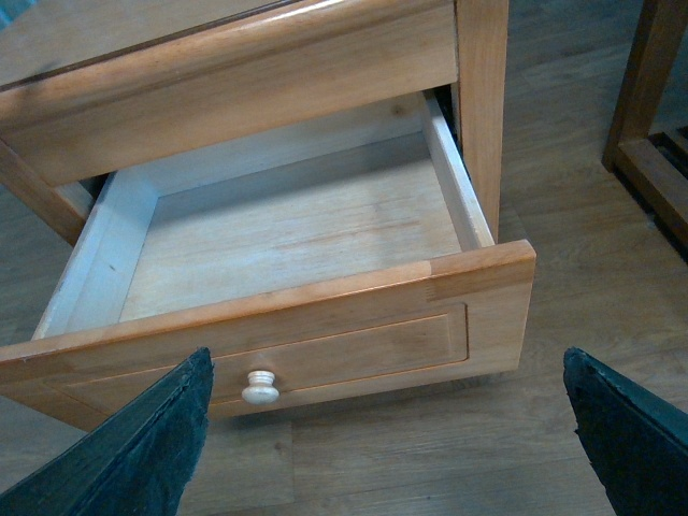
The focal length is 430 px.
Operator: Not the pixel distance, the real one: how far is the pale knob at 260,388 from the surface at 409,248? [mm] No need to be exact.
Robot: 176 mm
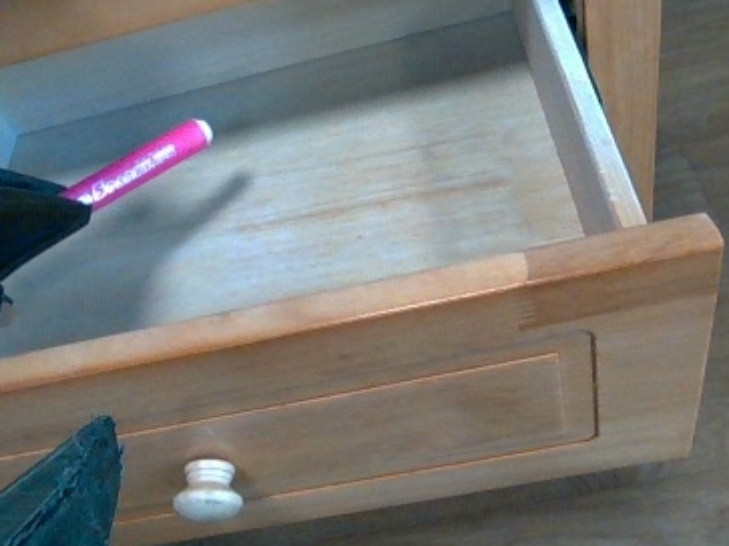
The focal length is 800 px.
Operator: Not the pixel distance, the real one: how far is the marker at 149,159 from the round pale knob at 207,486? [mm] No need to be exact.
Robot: 188 mm
